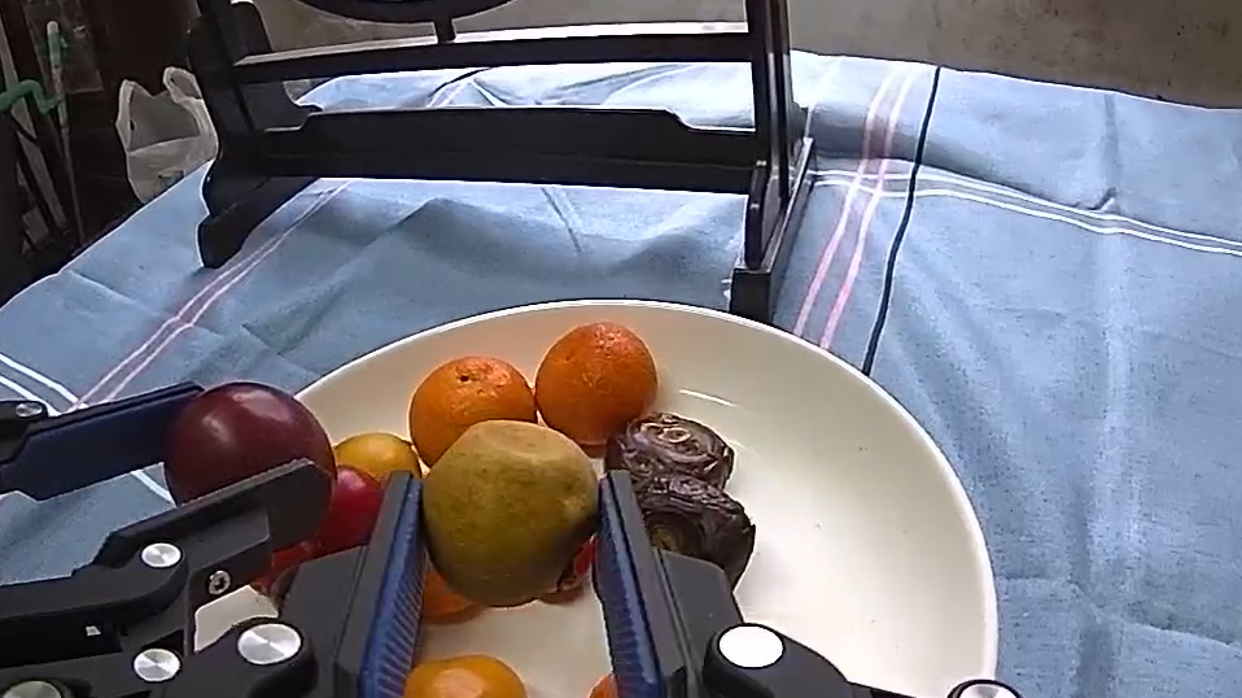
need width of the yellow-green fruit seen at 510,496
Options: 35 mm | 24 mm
24 mm

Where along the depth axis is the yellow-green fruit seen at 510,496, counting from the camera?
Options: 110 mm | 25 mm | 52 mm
110 mm

